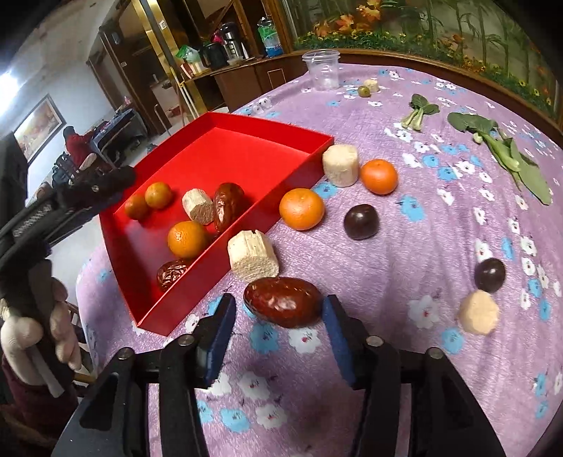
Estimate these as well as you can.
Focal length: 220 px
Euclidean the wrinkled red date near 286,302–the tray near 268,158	7 inches.
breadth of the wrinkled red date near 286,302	1 inch.
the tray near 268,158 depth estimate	9 inches.
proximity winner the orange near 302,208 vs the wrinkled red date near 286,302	The wrinkled red date.
